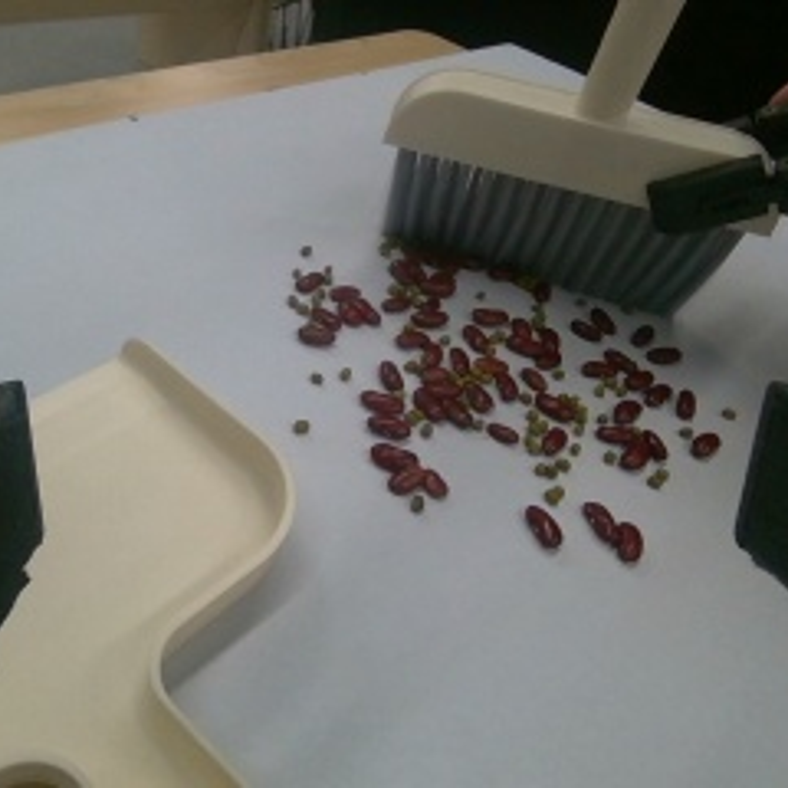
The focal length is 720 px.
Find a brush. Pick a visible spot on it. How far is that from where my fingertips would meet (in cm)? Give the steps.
Where the fingertips would meet: at (375, 406), depth ≈ 11.2 cm
Brush: at (526, 165), depth ≈ 28.8 cm
Forward = object depth − fingertip depth = 28.8 − 11.2 = 17.6 cm
Right of the fingertips ≈ 7.7 cm
Down from the fingertips ≈ -9.5 cm
Total distance = √(forward² + right² + down²) = √(17.6² + 7.7² + (-9.5)²) = 21.4 cm
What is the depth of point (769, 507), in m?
0.087
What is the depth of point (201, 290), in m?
0.304
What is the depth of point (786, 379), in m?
0.323
